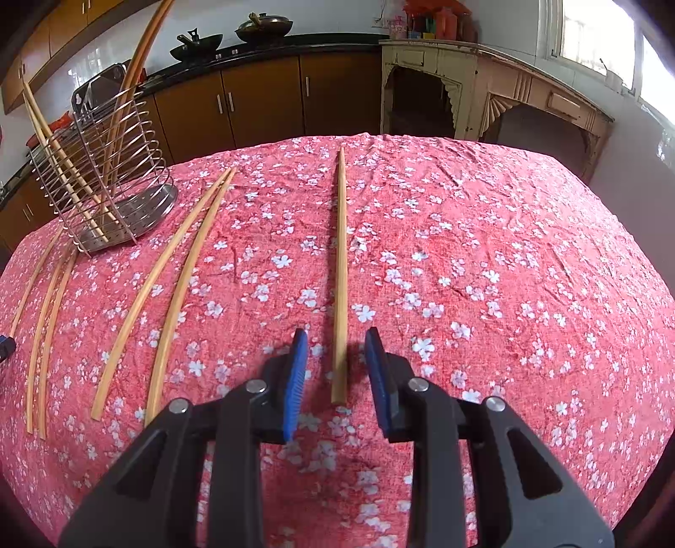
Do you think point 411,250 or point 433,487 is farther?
point 411,250

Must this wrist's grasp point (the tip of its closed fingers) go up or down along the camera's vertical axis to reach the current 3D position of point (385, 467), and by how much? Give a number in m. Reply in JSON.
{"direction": "down", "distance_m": 0.047}

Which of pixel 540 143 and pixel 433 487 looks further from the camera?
pixel 540 143

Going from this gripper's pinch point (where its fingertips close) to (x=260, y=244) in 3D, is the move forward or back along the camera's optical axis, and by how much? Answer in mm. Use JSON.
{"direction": "forward", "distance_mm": 49}

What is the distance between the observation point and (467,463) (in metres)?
0.084

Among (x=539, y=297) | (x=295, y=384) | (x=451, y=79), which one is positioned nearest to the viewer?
(x=295, y=384)

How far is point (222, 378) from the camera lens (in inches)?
4.53

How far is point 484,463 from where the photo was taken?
0.162 feet

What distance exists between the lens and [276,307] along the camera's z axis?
0.143 metres

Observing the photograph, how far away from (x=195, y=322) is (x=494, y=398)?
5.99 inches

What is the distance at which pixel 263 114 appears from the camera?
107.6 centimetres

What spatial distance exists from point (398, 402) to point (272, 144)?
0.311 meters

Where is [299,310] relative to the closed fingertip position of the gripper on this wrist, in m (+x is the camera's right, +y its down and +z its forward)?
(-0.021, -0.017, 0.012)

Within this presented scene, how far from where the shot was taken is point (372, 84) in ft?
3.404

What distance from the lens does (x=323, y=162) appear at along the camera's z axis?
0.255 meters

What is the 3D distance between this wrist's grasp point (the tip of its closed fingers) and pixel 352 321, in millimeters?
16

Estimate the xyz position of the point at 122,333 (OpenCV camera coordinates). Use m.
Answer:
(-0.138, 0.037, 0.122)

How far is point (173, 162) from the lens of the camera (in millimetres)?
1132

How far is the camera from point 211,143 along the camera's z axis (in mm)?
1123

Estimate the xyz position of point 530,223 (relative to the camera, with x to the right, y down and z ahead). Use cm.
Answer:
(19.1, -5.1, 19.9)

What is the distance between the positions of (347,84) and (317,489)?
1.398m

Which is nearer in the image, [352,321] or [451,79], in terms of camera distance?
[352,321]

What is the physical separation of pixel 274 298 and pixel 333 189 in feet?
0.395

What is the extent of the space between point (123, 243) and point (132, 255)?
31 millimetres

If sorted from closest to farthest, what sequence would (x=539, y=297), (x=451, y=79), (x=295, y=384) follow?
(x=295, y=384) → (x=539, y=297) → (x=451, y=79)

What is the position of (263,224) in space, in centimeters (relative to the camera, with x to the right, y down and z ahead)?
(-5.6, -3.9, 19.1)

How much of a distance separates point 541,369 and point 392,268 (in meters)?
0.115
